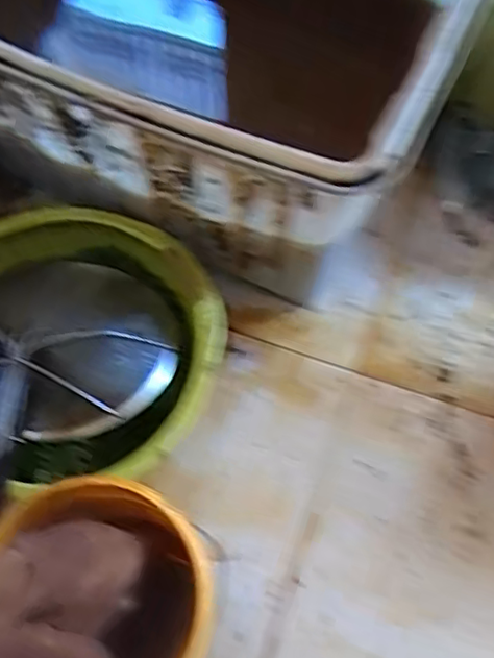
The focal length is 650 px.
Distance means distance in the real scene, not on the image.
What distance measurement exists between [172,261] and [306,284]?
231 mm

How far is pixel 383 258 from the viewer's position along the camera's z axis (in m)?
1.088

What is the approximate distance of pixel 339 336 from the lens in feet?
3.435

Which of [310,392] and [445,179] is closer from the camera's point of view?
[310,392]

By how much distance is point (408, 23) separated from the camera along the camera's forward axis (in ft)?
3.388

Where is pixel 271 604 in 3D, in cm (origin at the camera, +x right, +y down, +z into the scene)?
(3.5, 39.2, 91.4)

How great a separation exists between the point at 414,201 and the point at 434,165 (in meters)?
0.068

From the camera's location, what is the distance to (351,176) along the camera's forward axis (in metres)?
0.648

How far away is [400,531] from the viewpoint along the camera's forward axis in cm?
95.0

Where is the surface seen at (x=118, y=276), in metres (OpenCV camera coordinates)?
(-0.183, -0.073, 0.944)

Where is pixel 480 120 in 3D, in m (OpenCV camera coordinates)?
(0.391, -0.345, 1.098)

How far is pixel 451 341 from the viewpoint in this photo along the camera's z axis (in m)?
1.064

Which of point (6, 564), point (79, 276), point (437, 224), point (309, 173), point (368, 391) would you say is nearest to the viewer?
point (6, 564)

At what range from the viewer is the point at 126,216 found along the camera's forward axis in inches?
35.97

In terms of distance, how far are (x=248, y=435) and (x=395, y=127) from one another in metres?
0.509

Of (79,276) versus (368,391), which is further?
(368,391)

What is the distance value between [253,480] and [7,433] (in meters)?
0.362

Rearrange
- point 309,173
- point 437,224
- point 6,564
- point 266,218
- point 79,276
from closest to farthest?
point 6,564 < point 309,173 < point 266,218 < point 79,276 < point 437,224

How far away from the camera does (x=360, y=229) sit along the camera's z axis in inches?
41.08

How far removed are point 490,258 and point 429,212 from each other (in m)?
0.130

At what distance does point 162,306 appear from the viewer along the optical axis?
934 mm

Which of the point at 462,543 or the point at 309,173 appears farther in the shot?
the point at 462,543

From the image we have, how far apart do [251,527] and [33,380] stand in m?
0.381
